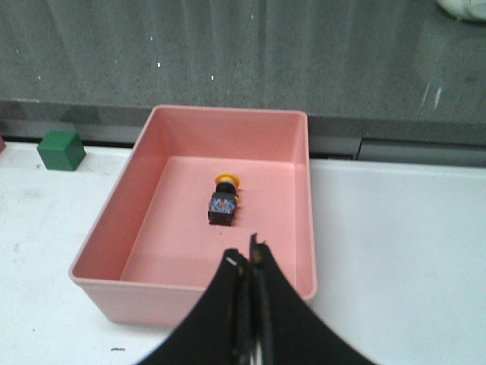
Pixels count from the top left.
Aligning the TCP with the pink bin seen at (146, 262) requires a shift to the left.
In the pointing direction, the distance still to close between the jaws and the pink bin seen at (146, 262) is 314 millimeters.
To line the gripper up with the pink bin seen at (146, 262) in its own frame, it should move 127 millimeters to the left and 206 millimeters down.
